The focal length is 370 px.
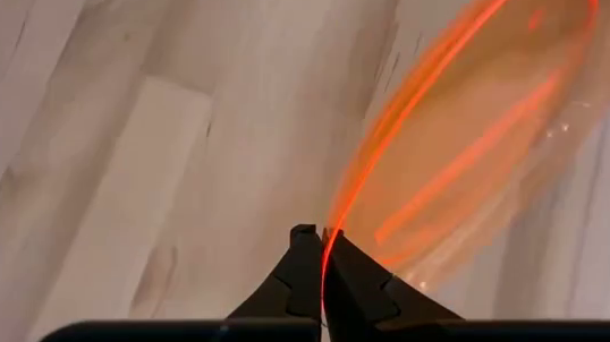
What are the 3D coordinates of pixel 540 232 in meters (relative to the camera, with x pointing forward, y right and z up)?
(0.236, 0.148, -0.039)

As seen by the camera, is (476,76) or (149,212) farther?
(476,76)

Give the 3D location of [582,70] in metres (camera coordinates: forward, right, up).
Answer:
(0.255, 0.186, 0.067)

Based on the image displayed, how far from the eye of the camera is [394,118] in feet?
0.76

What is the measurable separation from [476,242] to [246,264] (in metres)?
0.14

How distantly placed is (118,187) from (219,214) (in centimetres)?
5.8

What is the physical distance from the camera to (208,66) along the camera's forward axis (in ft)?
0.73

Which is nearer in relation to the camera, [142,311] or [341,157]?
[142,311]

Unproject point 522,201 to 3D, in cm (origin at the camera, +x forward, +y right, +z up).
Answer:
(23.7, 13.7, -1.9)

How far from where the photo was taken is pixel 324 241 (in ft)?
0.32

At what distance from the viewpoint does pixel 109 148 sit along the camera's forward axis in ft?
0.67

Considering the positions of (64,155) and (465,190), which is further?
(465,190)

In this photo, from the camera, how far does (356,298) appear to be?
6.9 centimetres

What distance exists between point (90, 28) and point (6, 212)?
0.12 meters

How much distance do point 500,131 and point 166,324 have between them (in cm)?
24.3

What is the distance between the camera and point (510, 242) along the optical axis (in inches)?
9.11

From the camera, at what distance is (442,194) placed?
224 millimetres

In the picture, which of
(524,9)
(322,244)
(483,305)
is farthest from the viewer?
(524,9)

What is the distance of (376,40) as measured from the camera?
242mm

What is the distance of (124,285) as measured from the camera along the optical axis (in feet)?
0.64

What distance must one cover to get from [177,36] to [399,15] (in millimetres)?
144

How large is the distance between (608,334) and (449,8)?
26.0cm

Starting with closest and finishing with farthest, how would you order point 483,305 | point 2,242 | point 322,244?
point 322,244
point 2,242
point 483,305
